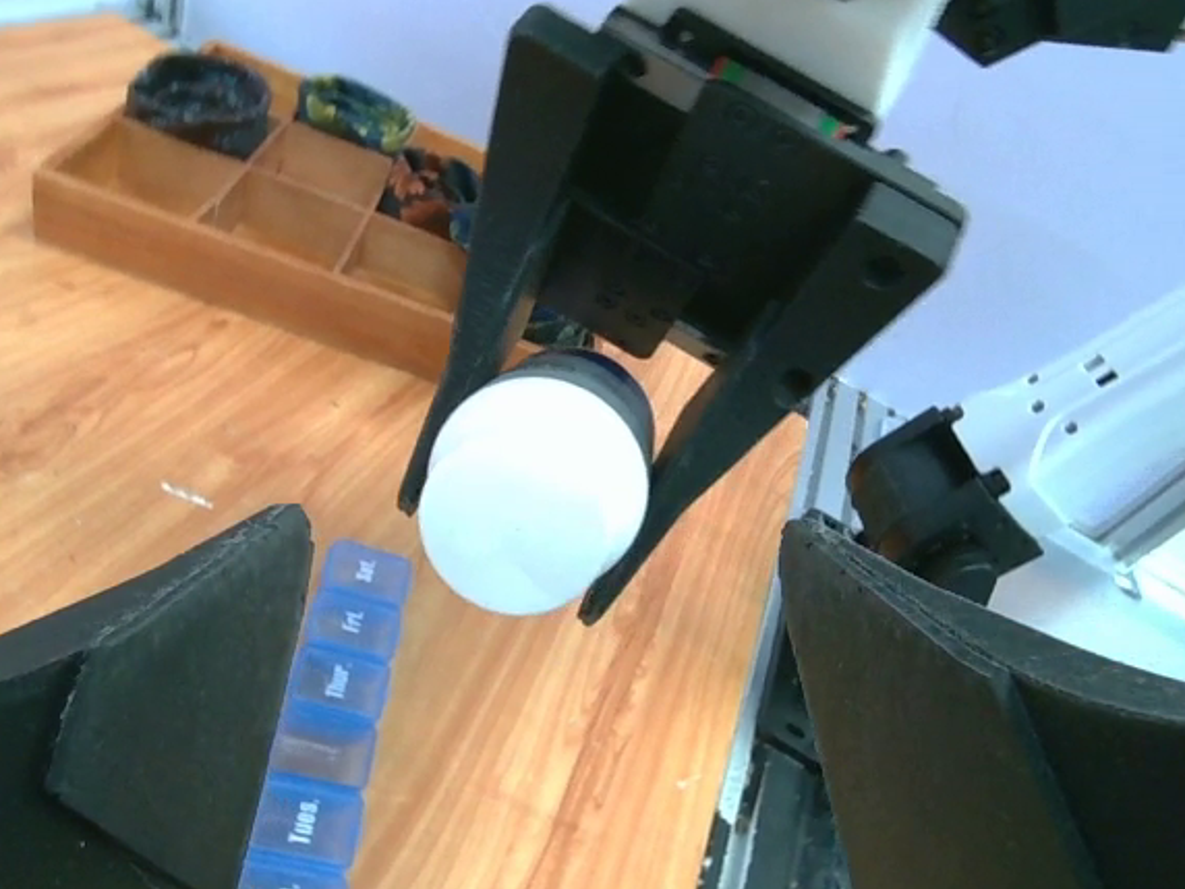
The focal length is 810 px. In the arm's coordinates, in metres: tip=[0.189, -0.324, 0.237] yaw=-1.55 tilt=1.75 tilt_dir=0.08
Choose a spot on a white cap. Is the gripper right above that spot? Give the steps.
White cap: at (535, 494)
Where the gripper would land: (520, 569)
Gap right in the picture ≈ -0.001 m
Gap up in the picture ≈ 0.008 m
Picture right, in the arm's axes = (cos(yaw), sin(yaw)) = (cos(-1.55), sin(-1.55)) = (0.021, -1.000)
Picture up, in the arm's axes = (-sin(yaw), cos(yaw)) = (1.000, 0.021)
Move = gap right × picture right + gap up × picture up = -0.001 × (0.021, -1.000) + 0.008 × (1.000, 0.021) = (0.008, 0.001) m
Target = tip + move = (0.189, -0.324) + (0.008, 0.001) = (0.197, -0.323) m
Length of the move = √(0.008² + 0.001²) = 0.008 m
Lined up (within 0.02 m)? 0.008 < 0.02, so yes
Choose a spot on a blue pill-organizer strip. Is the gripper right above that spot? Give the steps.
Blue pill-organizer strip: at (322, 753)
Where the gripper would land: (520, 569)
Gap right in the picture ≈ -0.018 m
Gap up in the picture ≈ 0.056 m, after correcting for the viewing angle (in raw pixels, the point is below the landing spot)
Picture right, in the arm's axes = (cos(yaw), sin(yaw)) = (cos(-1.55), sin(-1.55)) = (0.021, -1.000)
Picture up, in the arm's axes = (-sin(yaw), cos(yaw)) = (1.000, 0.021)
Move = gap right × picture right + gap up × picture up = -0.018 × (0.021, -1.000) + 0.056 × (1.000, 0.021) = (0.056, 0.019) m
Target = tip + move = (0.189, -0.324) + (0.056, 0.019) = (0.245, -0.305) m
Length of the move = √(0.056² + 0.019²) = 0.059 m
Lined up (within 0.02 m)? 0.059 ≥ 0.02, so no
